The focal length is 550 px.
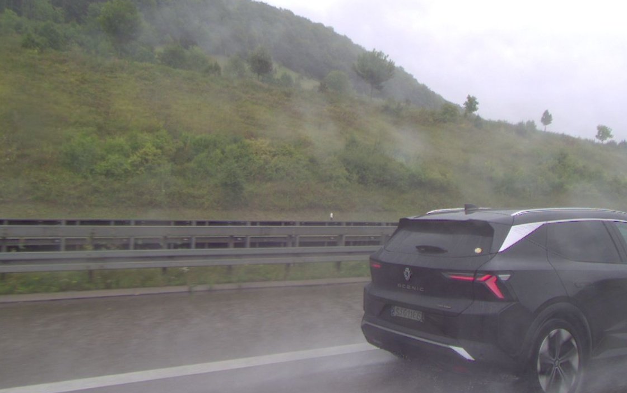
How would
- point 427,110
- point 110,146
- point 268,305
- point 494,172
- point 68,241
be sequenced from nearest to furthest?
point 268,305 < point 68,241 < point 110,146 < point 494,172 < point 427,110

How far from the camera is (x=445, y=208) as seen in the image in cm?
4560

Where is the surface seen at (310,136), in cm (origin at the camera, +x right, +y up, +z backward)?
(-27, 550, -5283)

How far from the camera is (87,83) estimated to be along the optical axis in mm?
48543

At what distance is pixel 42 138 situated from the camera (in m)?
36.1

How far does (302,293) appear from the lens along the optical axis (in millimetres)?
3260

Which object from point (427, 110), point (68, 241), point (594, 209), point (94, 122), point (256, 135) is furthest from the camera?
point (427, 110)

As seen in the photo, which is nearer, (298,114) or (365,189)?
(365,189)

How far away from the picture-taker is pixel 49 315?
8878 millimetres

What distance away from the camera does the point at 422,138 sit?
211ft

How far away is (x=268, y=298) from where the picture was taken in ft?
11.1

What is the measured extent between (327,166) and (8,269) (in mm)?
35526

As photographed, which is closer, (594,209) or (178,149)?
(178,149)

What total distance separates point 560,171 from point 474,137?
12.0m

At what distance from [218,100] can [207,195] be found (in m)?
22.4

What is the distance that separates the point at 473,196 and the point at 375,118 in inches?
802

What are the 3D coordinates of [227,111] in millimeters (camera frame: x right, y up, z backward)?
(-8124, 7726, -52385)

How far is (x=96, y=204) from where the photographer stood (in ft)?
101

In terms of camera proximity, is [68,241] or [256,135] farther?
[256,135]

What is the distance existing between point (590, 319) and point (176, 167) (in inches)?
1360

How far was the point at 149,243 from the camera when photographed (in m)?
11.8

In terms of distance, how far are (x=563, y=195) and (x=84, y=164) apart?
152 ft

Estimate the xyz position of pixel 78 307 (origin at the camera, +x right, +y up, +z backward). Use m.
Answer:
(-4.01, -1.82, -9.28)
